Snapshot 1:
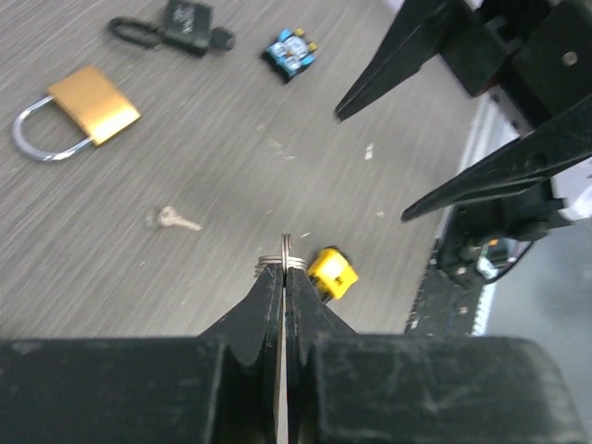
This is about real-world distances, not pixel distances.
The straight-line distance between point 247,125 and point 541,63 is 33 centimetres.
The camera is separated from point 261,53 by 51 centimetres.
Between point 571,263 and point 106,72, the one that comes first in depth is point 106,72.
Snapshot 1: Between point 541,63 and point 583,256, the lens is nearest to point 541,63.
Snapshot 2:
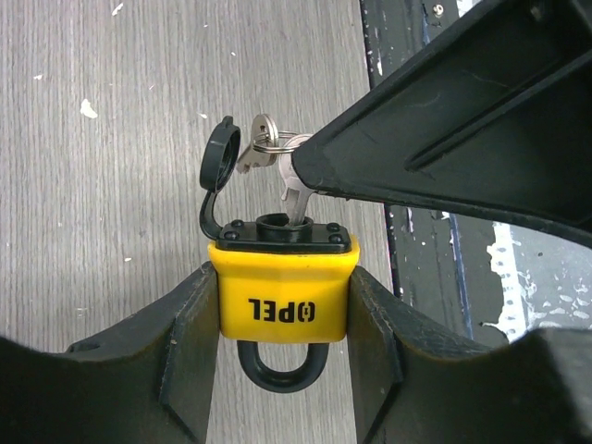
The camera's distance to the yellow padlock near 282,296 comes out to 13 centimetres.
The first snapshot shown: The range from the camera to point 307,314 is 9 centimetres.
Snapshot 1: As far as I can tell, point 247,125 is 47 centimetres from the camera.
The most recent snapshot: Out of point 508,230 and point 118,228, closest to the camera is point 118,228.
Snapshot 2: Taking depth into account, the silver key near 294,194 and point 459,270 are 22 centimetres apart.
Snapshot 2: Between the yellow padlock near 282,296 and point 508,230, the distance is 28 centimetres.
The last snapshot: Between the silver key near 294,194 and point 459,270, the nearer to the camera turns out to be the silver key near 294,194.
